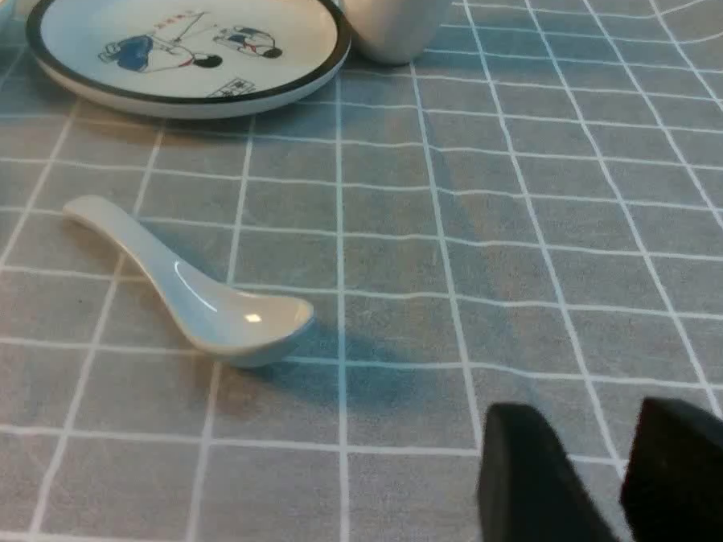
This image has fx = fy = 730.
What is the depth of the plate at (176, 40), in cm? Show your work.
True size ≈ 18.5 cm
Opposite edges: (28, 41), (350, 41)
Size in pixels = 350 − 28 = 322 px
Depth = focal length × true size / size in pixels = 730 × 18.5 / 322 = 41.9 cm
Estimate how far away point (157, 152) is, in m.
0.382
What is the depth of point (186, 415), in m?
0.262
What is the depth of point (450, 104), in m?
0.441
